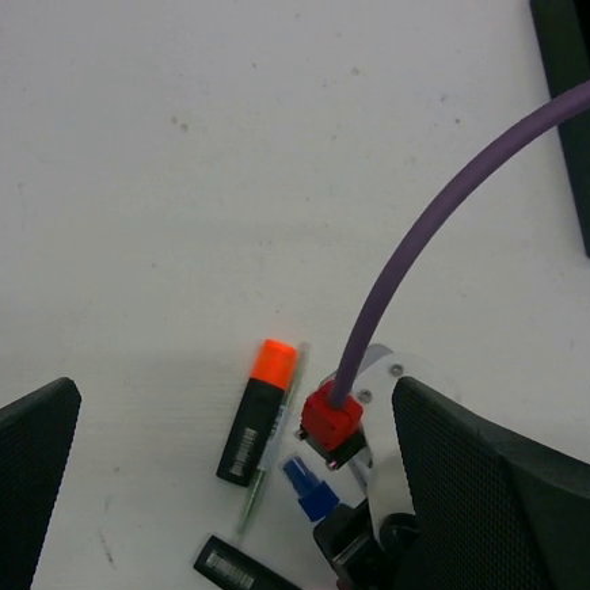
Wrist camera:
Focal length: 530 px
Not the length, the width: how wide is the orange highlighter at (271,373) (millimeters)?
26 mm
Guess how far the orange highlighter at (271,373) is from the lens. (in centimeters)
37.3 cm
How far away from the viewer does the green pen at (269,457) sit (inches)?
14.4 in
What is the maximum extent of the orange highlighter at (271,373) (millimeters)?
101 mm
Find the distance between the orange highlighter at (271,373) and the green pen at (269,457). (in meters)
0.058 m
